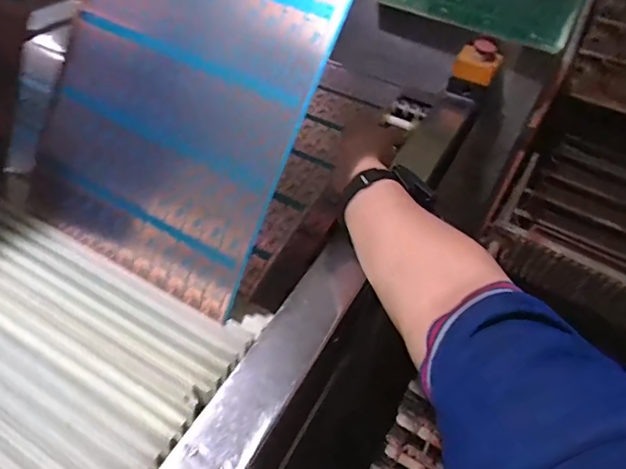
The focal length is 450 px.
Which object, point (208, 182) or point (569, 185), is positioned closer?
point (208, 182)

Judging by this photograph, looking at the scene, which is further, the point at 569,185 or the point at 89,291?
the point at 569,185

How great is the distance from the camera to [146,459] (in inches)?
15.07

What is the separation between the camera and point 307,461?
1.113 m

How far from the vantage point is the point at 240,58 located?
0.436 metres

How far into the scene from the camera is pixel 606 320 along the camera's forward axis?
0.707 metres

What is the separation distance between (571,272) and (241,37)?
586 mm

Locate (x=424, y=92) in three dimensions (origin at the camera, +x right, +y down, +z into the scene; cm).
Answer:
(21.9, -28.0, 89.3)

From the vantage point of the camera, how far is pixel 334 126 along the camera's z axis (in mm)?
692

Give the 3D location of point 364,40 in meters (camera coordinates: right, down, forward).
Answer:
(0.107, -0.399, 0.933)

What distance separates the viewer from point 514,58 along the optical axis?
0.851 meters

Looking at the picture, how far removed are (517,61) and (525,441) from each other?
794 mm

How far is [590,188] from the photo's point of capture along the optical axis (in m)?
1.061

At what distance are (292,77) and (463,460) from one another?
333 mm

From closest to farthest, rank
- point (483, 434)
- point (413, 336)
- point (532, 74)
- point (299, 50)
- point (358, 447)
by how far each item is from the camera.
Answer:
1. point (483, 434)
2. point (413, 336)
3. point (299, 50)
4. point (532, 74)
5. point (358, 447)

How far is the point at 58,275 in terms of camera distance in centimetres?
49.0

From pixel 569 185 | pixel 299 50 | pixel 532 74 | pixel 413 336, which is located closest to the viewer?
pixel 413 336

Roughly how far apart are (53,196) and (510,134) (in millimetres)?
831

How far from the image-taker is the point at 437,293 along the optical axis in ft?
1.205

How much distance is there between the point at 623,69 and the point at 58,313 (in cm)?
101.1

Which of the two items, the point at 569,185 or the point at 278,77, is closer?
the point at 278,77

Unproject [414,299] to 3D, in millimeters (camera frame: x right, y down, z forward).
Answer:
(86, 55, 386)

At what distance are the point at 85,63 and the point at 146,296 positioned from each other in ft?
0.844
